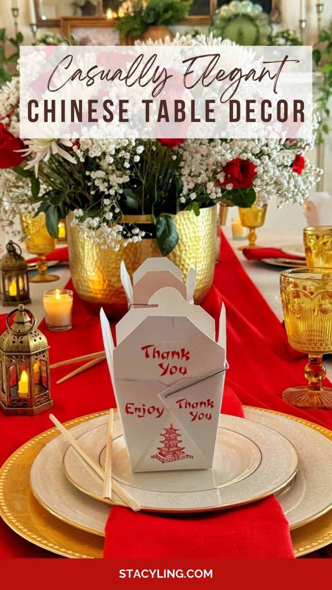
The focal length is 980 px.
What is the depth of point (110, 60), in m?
1.425
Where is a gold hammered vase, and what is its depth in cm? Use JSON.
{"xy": [108, 261], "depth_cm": 154.6}
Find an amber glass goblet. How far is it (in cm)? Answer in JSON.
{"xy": [39, 245], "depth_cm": 197.7}
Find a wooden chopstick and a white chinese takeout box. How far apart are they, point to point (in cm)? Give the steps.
Wooden chopstick: pixel (95, 464), depth: about 90.1 cm
White chinese takeout box: pixel (167, 382), depth: about 89.2 cm
Difference in the image plane: about 10.1 cm
Depth difference = 90.1 - 89.2 = 0.9 cm
Straight-line distance = sqrt(difference in the image plane^2 + depth difference^2) = sqrt(10.1^2 + 0.9^2) = 10.1 cm
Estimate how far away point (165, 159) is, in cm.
151.6
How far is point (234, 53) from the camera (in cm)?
150.9
